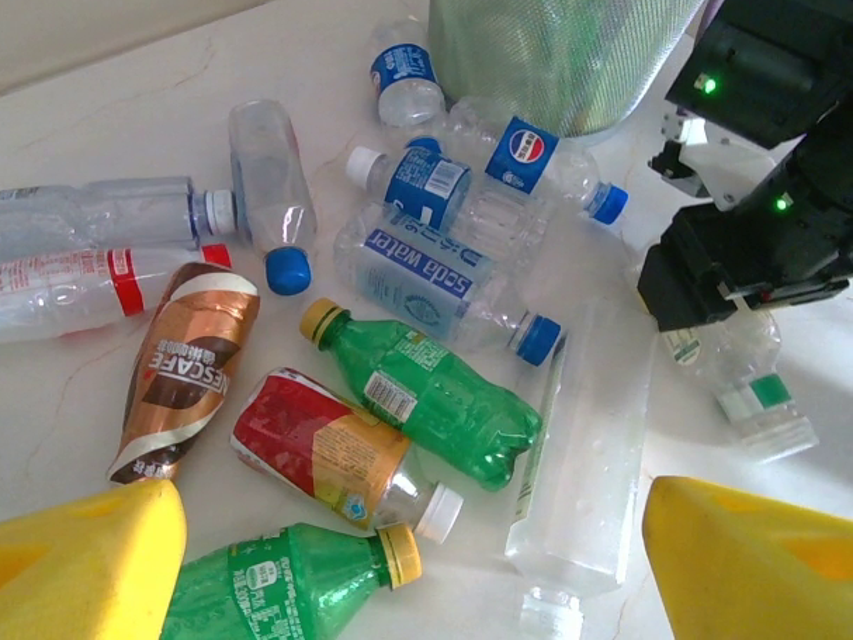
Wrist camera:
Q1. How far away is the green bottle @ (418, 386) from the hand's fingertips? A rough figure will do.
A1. 9 in

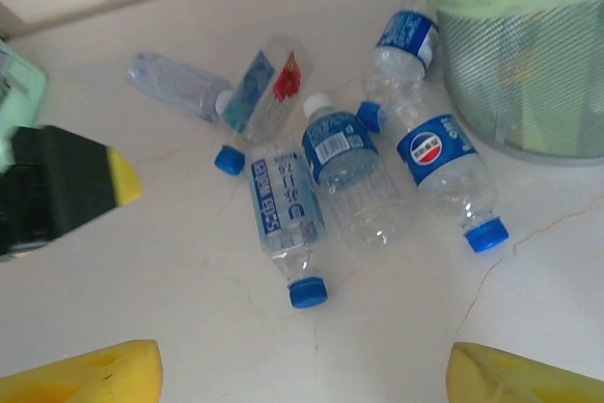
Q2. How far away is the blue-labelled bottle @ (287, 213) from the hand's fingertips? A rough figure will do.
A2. 11 in

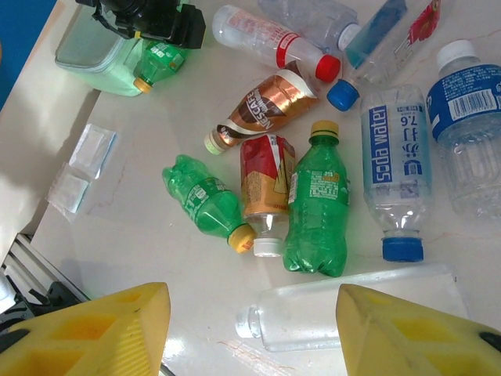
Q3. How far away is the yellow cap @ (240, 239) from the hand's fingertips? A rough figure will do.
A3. 10 in

